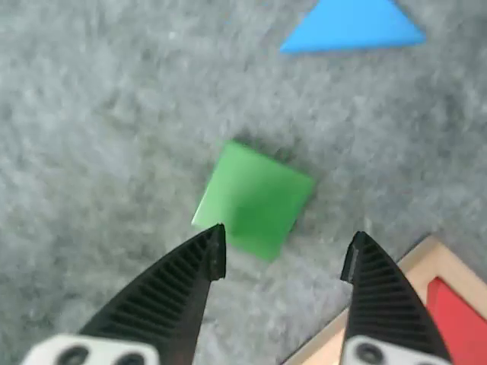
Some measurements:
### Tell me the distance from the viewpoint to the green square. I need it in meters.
0.129 meters.

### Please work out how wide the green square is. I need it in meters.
0.036 meters.

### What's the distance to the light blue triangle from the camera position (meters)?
0.112 meters.

